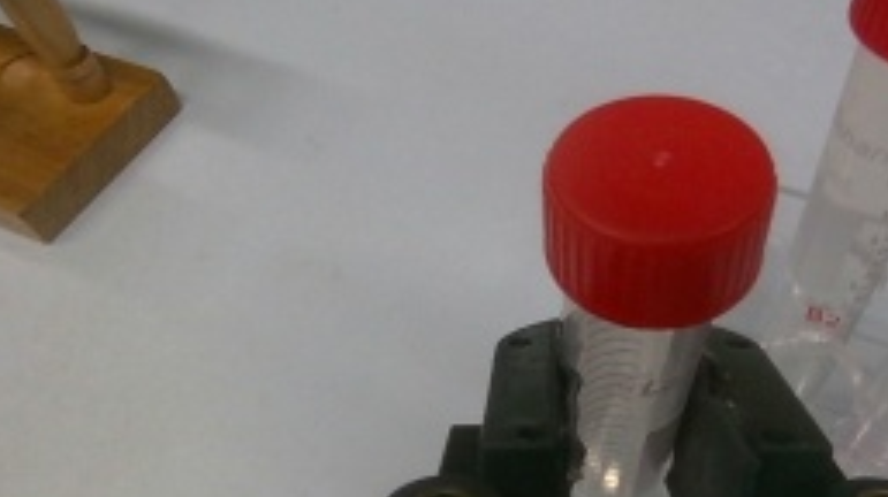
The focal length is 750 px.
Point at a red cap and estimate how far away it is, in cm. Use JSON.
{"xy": [658, 167], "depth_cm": 6.0}
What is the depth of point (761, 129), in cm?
25.2
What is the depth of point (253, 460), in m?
0.191
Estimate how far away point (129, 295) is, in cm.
22.0
